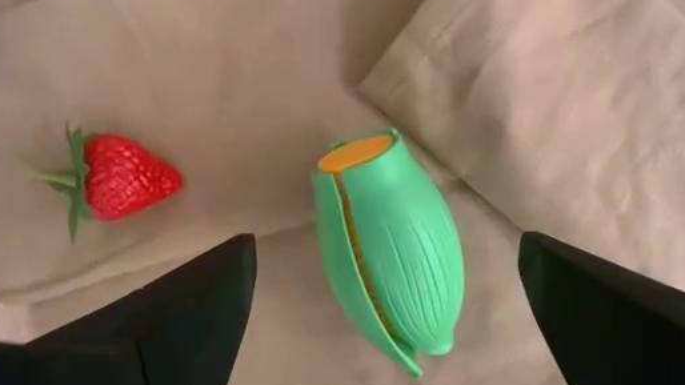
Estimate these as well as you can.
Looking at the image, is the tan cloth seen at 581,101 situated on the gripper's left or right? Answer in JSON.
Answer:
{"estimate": "right"}
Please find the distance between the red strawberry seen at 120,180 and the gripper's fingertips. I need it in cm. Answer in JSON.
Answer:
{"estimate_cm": 10.4}
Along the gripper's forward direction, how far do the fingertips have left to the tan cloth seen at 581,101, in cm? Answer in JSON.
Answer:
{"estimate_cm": 8.0}
